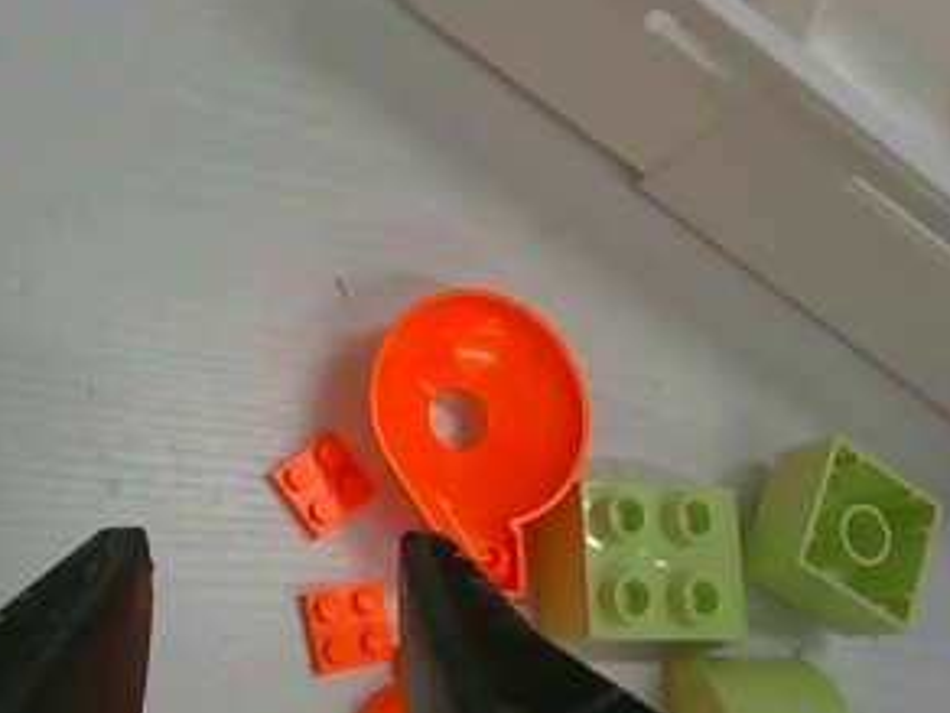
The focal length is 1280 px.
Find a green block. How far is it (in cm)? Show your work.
Location: (841, 532)
Edges: (760, 509), (924, 564)
Size in pixels = sqrt((924 - 760)**2 + (564 - 509)**2) = 173 px
Real size ~ 3.7 cm
Distance from the camera = focal length * real size / size in pixels = 1280 * 3.7 / 173 = 27.4 cm
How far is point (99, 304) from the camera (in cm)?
24.2
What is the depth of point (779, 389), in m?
0.298
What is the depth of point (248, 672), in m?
0.237
